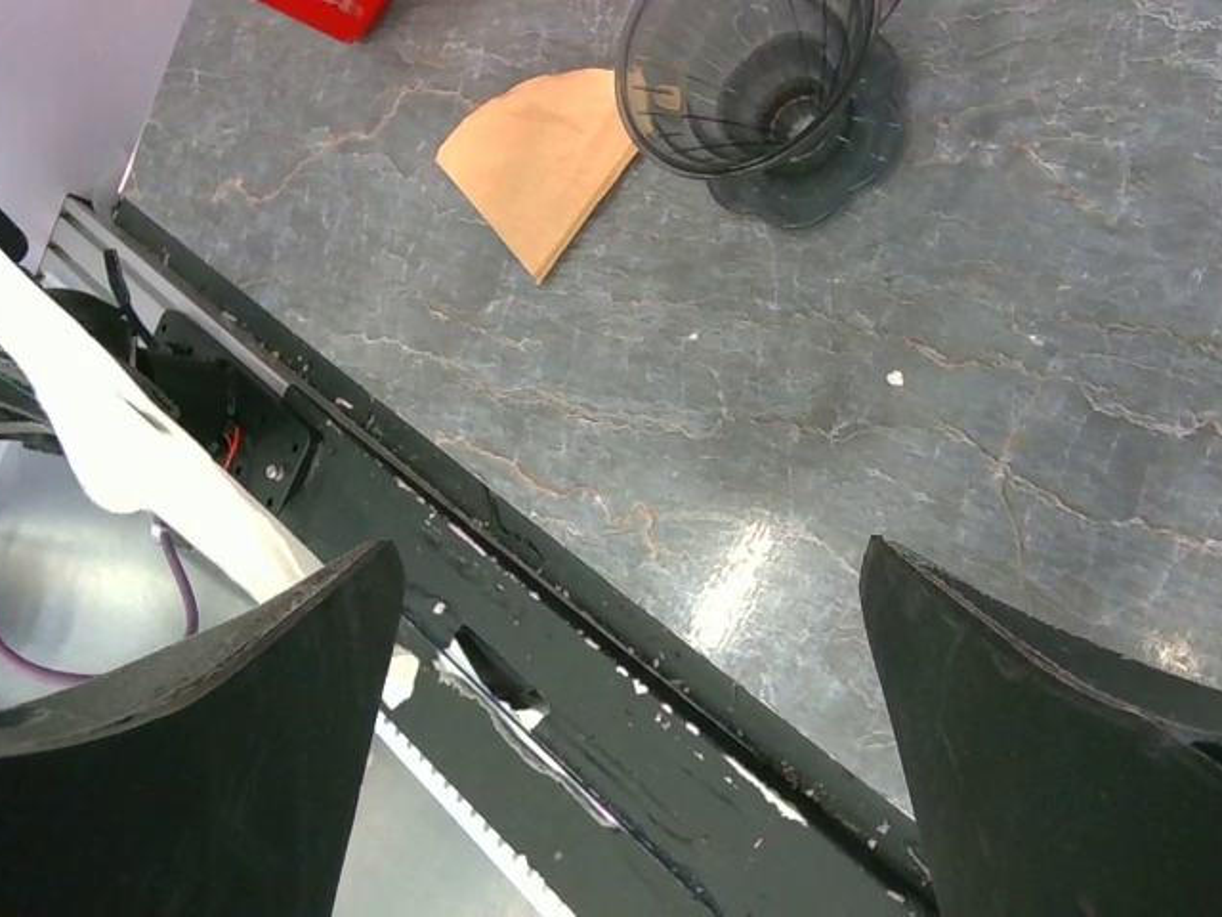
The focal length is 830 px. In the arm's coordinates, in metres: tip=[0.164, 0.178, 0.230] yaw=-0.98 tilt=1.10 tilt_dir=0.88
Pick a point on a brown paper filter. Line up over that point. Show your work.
Brown paper filter: pixel (533, 157)
Going straight down, the gripper lands at: (897, 566)
Offset right in the picture ≈ -0.179 m
Offset up in the picture ≈ 0.223 m
Picture right, in the arm's axes = (cos(yaw), sin(yaw)) = (cos(-0.98), sin(-0.98)) = (0.557, -0.830)
Picture up, in the arm's axes = (-sin(yaw), cos(yaw)) = (0.830, 0.557)
Move = offset right * picture right + offset up * picture up = -0.179 * (0.557, -0.830) + 0.223 * (0.830, 0.557) = (0.085, 0.273) m
Goal = tip + move = (0.164, 0.178) + (0.085, 0.273) = (0.249, 0.451) m
Length of the move = sqrt(0.085^2 + 0.273^2) = 0.286 m
Lined up to begin with (within 0.02 m)? 0.286 >= 0.02, so no
